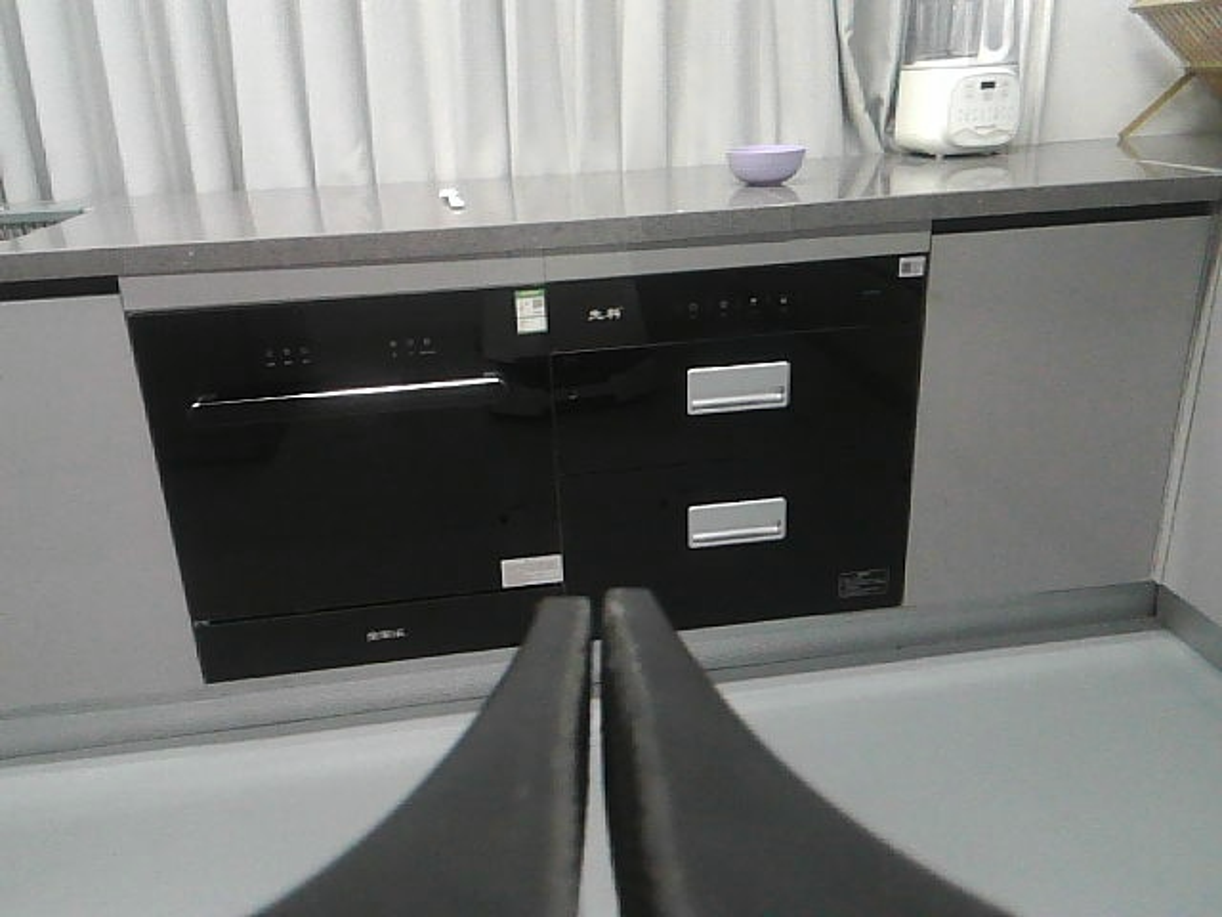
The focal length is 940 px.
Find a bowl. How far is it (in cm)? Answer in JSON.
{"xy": [764, 167], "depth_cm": 153.6}
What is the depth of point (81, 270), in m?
1.275
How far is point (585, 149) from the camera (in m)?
1.920
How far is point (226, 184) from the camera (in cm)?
189.5
